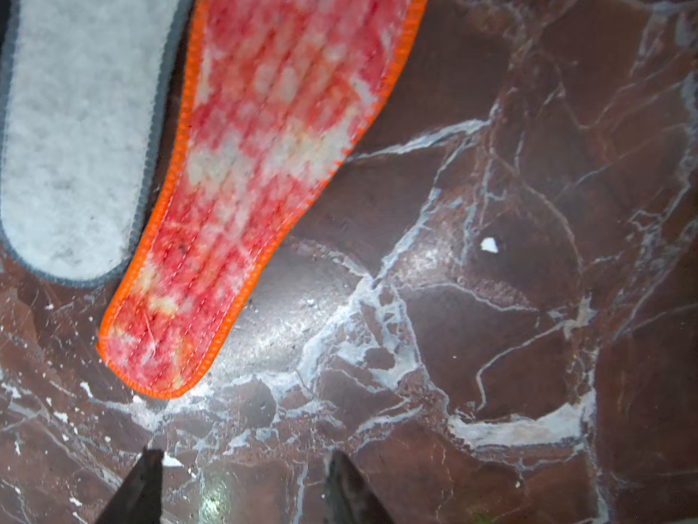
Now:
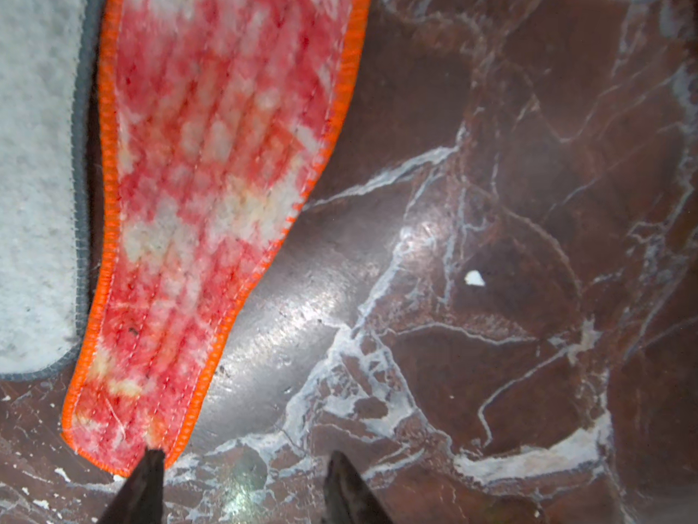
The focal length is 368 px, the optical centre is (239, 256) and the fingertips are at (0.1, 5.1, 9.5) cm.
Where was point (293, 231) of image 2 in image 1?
[337, 175]
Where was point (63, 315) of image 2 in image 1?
[120, 228]
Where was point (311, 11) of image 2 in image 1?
out of view
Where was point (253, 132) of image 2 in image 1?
[318, 81]
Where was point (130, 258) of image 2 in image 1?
[191, 181]
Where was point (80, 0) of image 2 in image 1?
out of view
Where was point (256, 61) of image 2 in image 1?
[329, 18]
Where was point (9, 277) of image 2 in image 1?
[82, 184]
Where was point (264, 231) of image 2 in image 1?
[313, 171]
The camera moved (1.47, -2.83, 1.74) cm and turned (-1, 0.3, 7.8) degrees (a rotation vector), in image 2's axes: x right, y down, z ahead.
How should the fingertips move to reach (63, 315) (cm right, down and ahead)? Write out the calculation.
Match in image 1: (120, 228)
Lens distortion: small, but non-square pixels can throw off triangulation
Depth by eye ≈ 14.4 cm
Right of the camera ≈ -6.9 cm
Down from the camera ≈ 2.1 cm
From the fingertips = (right, down, depth) - fingertips = (-6.9, 2.1, 14.4) - (0.1, 5.1, 9.5) = (-7.0, -3.0, 4.9) cm
Would closing now pinch that exact spot? no
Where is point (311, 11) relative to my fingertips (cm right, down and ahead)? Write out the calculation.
Match in image 1: out of view, so can't triangulate
Depth by eye ≈ 9.9 cm
Right of the camera ≈ 1.9 cm
Down from the camera ≈ -6.2 cm
From the fingertips = (right, down, depth) - fingertips = (1.9, -6.2, 9.9) - (0.1, 5.1, 9.5) = (1.8, -11.3, 0.4) cm
Would closing now pinch that exact spot? no
